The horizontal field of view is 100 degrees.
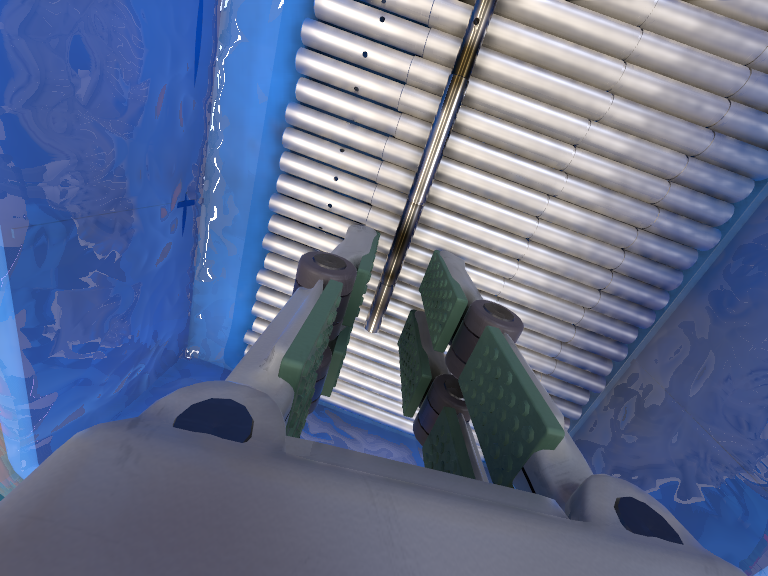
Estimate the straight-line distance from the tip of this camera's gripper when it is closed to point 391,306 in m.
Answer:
0.05

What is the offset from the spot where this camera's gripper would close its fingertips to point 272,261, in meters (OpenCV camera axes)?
(-0.065, -0.024, 0.053)

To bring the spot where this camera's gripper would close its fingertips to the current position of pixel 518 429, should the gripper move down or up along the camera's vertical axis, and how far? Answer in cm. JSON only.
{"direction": "down", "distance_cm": 1.8}

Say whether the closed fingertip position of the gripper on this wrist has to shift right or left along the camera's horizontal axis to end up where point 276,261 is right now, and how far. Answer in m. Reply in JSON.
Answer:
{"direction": "left", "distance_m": 0.063}

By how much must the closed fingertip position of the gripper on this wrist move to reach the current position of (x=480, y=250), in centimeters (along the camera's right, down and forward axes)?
(4.7, -2.8, 3.5)

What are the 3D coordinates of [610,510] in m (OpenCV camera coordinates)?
(0.030, 0.029, 0.043)

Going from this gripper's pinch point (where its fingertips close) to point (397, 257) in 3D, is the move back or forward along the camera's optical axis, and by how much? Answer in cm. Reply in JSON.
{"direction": "forward", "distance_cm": 3.2}

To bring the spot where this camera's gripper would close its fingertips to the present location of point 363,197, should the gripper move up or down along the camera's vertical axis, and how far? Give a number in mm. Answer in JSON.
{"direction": "up", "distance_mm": 55}

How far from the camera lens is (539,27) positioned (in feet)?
0.42

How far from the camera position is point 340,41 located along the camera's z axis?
5.45 inches

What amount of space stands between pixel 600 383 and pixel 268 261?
199 millimetres

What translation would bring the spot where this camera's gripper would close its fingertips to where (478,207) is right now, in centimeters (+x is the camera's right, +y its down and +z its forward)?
(4.3, -4.8, 2.6)

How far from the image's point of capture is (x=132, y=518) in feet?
0.08

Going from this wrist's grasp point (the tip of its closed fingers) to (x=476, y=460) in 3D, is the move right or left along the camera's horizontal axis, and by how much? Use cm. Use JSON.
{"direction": "right", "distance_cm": 2.2}

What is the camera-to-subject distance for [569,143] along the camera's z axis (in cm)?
14.3

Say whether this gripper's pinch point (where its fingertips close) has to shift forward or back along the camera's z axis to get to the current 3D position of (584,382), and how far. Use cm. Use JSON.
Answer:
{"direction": "forward", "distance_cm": 5.1}

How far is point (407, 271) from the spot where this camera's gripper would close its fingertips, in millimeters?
48

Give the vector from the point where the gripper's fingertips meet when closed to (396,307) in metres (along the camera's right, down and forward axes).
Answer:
(0.005, 0.002, 0.052)
